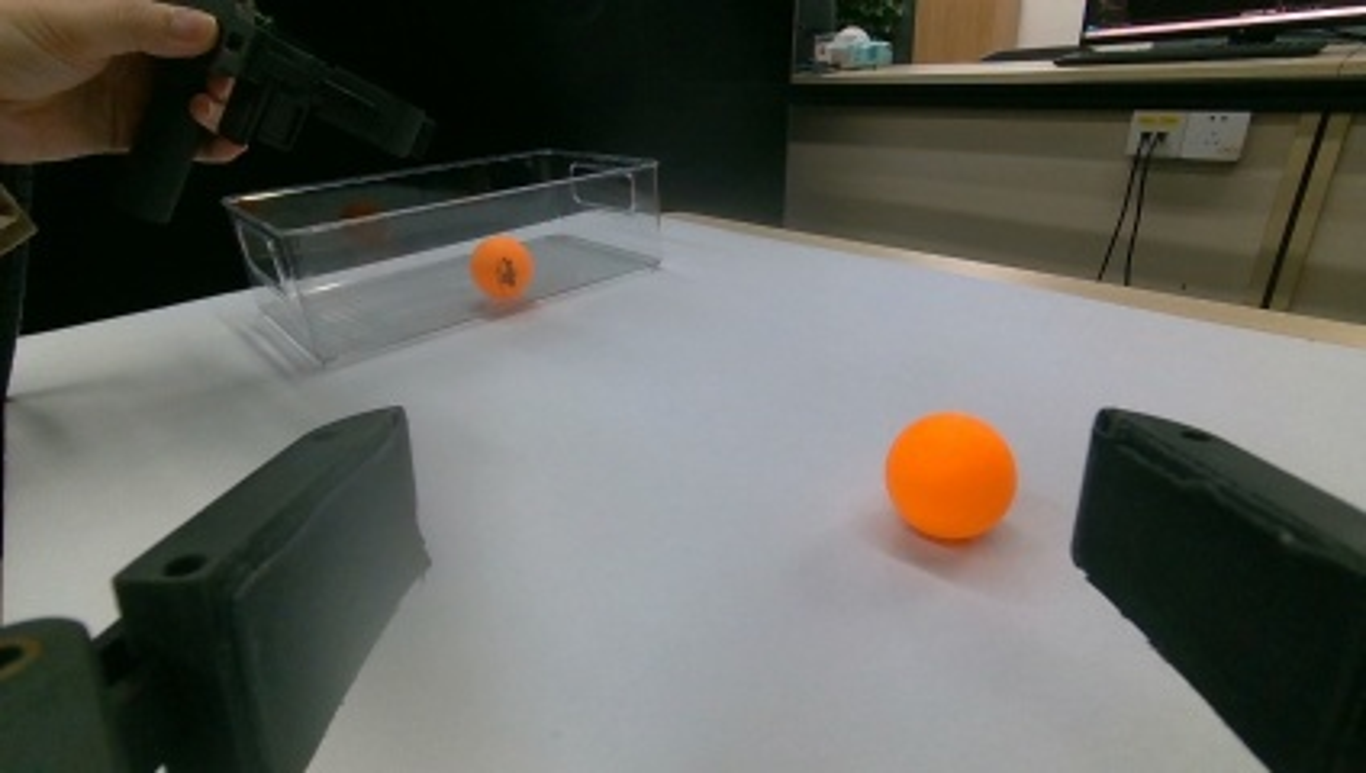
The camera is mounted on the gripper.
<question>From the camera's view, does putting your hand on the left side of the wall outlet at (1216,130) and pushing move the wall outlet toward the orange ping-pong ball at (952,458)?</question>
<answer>no</answer>
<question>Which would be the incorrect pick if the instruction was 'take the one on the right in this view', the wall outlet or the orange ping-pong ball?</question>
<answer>the orange ping-pong ball</answer>
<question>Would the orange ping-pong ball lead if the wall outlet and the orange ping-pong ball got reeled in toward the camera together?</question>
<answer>yes</answer>
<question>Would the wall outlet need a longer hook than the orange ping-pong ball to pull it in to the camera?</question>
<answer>yes</answer>
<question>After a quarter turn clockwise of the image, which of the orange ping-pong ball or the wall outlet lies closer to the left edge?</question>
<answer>the orange ping-pong ball</answer>
